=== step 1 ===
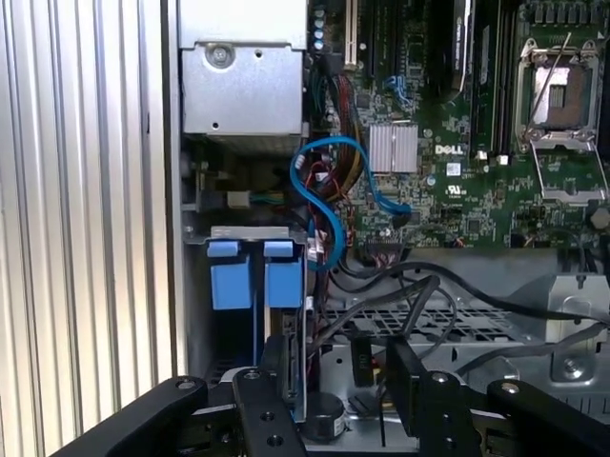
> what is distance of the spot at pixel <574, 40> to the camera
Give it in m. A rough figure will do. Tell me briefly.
Maybe 0.34 m.
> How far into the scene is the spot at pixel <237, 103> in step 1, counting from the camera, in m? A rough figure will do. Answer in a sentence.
That's 0.20 m.
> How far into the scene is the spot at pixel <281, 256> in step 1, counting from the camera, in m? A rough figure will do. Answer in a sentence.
I'd say 0.21 m.
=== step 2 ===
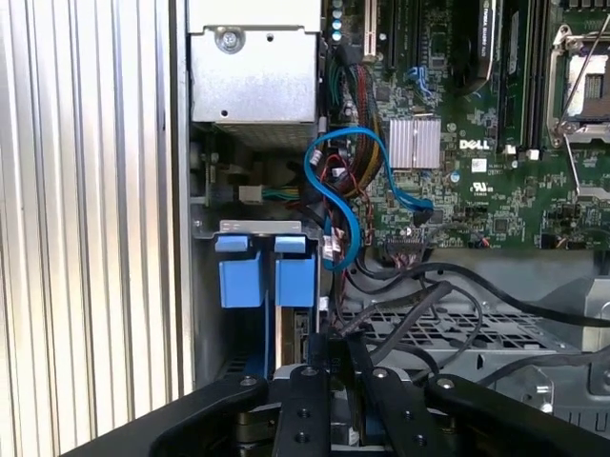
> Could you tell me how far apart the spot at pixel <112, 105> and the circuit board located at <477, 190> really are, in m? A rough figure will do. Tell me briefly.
Around 0.34 m, point to point.
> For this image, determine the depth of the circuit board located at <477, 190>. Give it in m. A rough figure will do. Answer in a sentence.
It's roughly 0.33 m from the lens.
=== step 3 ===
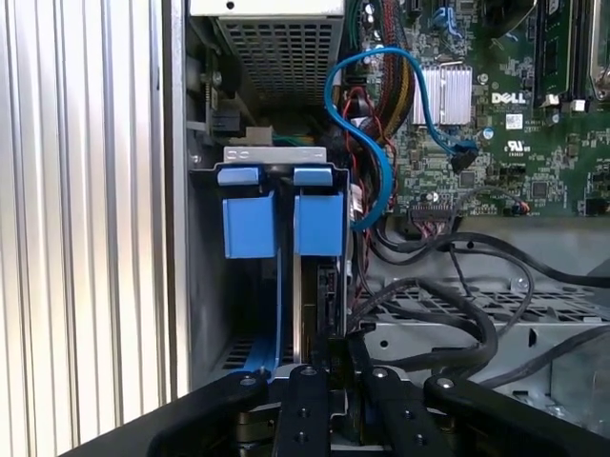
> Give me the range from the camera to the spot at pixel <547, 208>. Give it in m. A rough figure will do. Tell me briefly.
Roughly 0.30 m.
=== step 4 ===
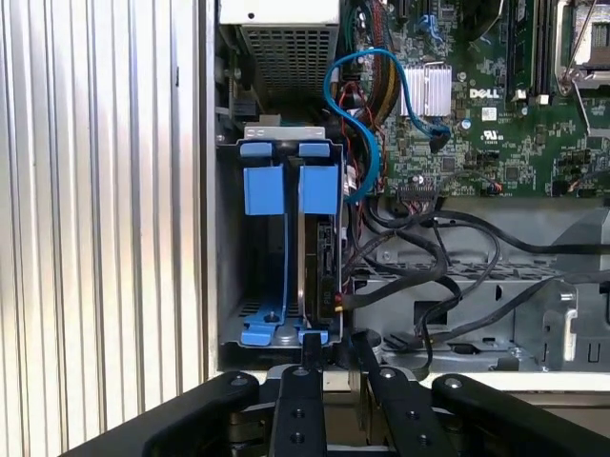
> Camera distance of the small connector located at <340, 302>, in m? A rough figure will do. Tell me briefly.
Close to 0.21 m.
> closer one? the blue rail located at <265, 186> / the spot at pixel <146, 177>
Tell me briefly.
Going with the blue rail located at <265, 186>.
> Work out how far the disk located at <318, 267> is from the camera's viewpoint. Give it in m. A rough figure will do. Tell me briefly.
About 0.21 m from the camera.
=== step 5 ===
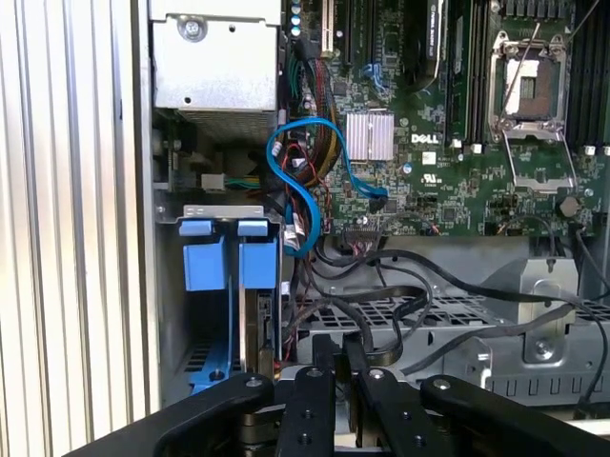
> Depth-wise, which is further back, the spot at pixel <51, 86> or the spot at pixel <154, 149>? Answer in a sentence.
The spot at pixel <51, 86> is deeper.
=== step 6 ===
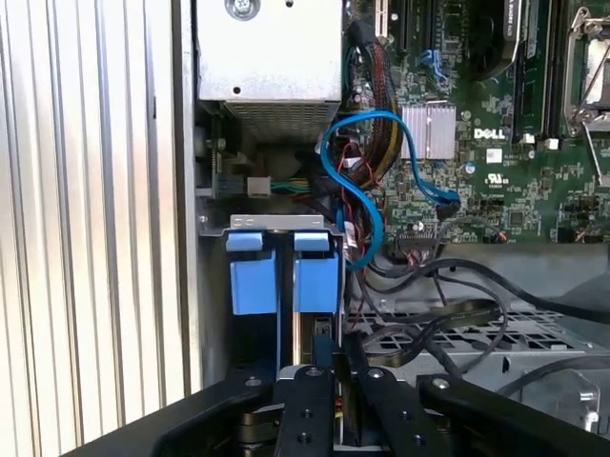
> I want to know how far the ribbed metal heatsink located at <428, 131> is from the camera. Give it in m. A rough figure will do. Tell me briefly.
Roughly 0.30 m.
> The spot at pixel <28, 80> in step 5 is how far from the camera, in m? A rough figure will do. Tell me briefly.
Looks like 0.33 m.
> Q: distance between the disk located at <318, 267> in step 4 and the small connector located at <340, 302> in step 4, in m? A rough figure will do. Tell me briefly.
Looks like 0.02 m.
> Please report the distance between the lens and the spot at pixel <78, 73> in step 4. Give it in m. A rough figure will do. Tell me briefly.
About 0.35 m from the camera.
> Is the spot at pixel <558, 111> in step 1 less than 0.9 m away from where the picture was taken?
Yes
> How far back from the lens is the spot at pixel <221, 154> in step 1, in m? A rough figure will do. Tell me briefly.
Depth: 0.24 m.
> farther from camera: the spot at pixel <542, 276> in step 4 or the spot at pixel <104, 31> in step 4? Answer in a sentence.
The spot at pixel <104, 31> in step 4 is more distant.
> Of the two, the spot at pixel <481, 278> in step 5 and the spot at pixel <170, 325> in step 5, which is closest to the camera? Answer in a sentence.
Pretty sure it's the spot at pixel <170, 325> in step 5.
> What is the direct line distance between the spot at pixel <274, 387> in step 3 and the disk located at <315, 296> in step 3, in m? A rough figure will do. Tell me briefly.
Estimated: 0.07 m.
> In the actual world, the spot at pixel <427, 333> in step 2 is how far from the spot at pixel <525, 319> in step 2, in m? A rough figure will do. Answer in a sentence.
It's about 0.10 m.
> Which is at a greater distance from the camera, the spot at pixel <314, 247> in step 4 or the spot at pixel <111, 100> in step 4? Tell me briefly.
the spot at pixel <111, 100> in step 4
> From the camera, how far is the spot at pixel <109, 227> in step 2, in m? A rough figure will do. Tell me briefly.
Maybe 0.35 m.
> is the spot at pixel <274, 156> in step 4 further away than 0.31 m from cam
No
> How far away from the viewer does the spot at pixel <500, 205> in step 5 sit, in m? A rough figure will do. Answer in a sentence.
It's about 0.37 m away.
